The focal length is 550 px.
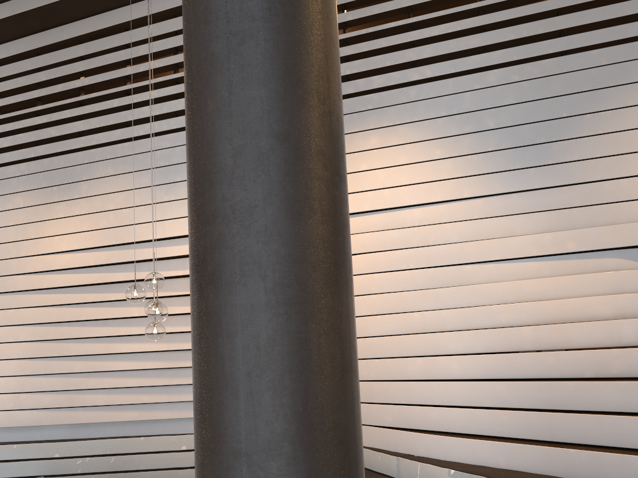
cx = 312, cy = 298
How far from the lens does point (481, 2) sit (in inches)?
181

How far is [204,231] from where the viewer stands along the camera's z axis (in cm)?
116

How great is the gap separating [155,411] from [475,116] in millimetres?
4253

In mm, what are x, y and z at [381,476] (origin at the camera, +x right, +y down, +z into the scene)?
(525, 1356, 4180)

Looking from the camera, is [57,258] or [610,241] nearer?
[610,241]

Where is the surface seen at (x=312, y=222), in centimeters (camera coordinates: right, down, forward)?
(0, -16, 113)

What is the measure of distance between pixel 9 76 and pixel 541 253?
20.0 feet

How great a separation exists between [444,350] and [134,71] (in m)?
4.25

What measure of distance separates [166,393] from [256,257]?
5.04m

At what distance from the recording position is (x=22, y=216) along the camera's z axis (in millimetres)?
5916

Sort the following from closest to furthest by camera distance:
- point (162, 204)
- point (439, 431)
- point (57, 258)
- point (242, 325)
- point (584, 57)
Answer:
1. point (242, 325)
2. point (439, 431)
3. point (584, 57)
4. point (162, 204)
5. point (57, 258)

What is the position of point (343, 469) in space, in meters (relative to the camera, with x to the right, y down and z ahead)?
(0.06, 0.35, 1.11)

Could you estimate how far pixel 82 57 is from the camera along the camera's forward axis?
6.02 meters

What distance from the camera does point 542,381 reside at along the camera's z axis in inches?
134

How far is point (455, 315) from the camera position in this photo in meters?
4.25

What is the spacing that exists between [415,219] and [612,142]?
1.57m

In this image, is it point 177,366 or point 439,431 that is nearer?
point 439,431

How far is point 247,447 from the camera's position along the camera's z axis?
106 centimetres

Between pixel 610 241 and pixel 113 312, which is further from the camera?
pixel 113 312

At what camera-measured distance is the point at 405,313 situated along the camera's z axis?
445 cm

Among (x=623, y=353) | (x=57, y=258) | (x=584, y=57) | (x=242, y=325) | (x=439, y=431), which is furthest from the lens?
(x=57, y=258)

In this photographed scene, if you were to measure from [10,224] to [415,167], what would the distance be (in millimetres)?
4358

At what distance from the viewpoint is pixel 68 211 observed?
572 centimetres
